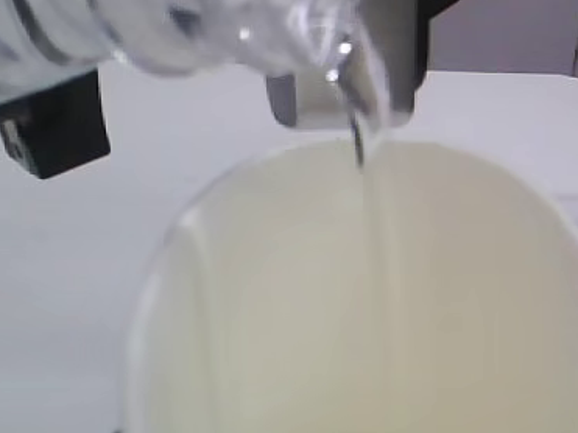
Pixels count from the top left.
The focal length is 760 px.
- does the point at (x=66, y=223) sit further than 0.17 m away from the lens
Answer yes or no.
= yes
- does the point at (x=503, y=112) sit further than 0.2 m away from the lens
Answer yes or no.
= yes
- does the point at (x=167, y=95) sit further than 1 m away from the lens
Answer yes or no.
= no
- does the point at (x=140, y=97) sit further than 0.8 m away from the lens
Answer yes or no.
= no
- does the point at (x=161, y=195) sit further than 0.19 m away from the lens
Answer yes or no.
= yes
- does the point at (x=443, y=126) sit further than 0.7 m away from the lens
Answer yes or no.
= no
